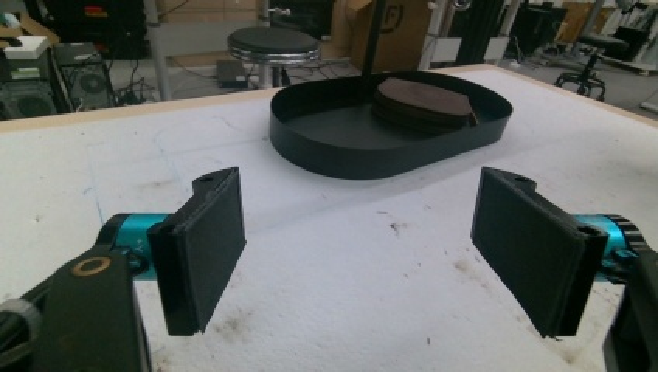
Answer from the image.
closer to camera: the pouch at (422, 106) or the point at (173, 208)?
Answer: The point at (173, 208)
How far back from the lens is the point at (277, 192) (centimetres)?
Answer: 26.4 cm
Depth estimate for the point at (13, 154), please. I need it in centimetres.
Answer: 26.9 cm
How far from the camera would you say the point at (621, 161) is (centimetres)?
Answer: 37.0 cm
Identify whichever of the point at (51, 211) and the point at (326, 337) lies farther from the camera.
Answer: The point at (51, 211)
How much distance separates the camera from the point at (297, 92) (centimetres)?
Answer: 36.8 cm
